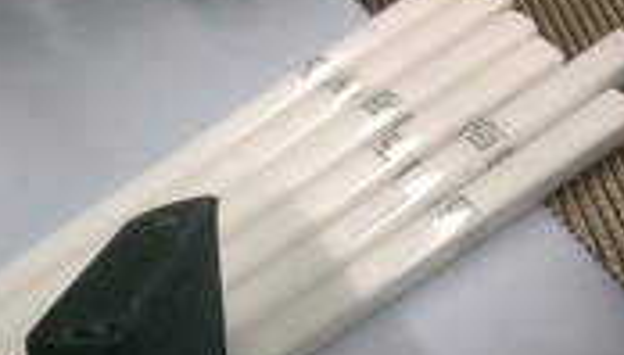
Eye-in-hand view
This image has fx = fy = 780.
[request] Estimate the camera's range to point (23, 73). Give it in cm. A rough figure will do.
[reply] approx. 16 cm
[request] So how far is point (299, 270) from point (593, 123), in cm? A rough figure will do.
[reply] approx. 5 cm
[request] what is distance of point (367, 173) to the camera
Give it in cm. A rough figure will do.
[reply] approx. 12 cm
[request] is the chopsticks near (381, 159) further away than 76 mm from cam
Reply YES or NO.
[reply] YES
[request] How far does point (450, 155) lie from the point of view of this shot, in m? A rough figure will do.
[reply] approx. 0.12 m
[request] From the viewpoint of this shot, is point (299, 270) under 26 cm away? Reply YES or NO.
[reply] YES
